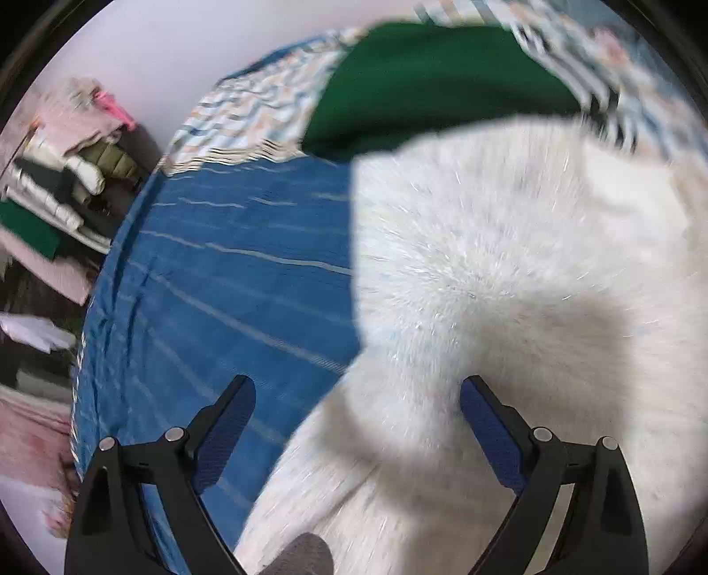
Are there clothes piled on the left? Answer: Yes, there is a pile of clothes on the left.
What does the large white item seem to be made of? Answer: Fuzzy, fleece-like fabric.
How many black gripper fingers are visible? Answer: There are two black gripper fingers.
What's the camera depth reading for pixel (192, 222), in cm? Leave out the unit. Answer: 32.1
